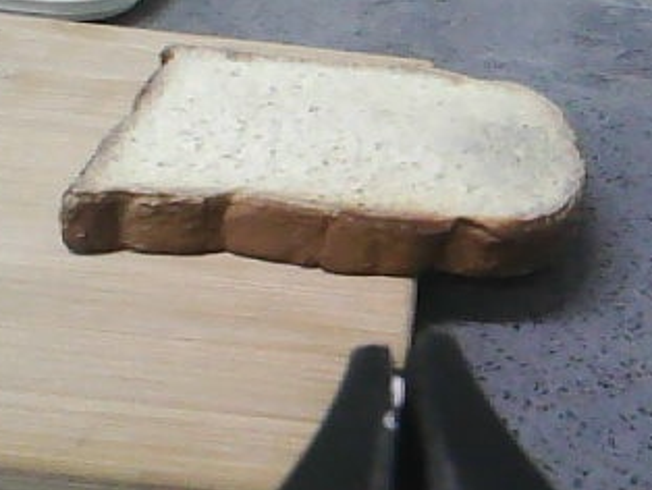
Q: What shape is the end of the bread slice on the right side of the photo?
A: The right end of the slice is rounded.
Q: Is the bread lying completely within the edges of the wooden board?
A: No, one end of the bread sticks out past the edge of the board.
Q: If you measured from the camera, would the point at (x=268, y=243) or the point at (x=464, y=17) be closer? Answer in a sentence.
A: I'd say the point at (x=268, y=243).
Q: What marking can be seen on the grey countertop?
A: The grey countertop is covered in small dark speckles.
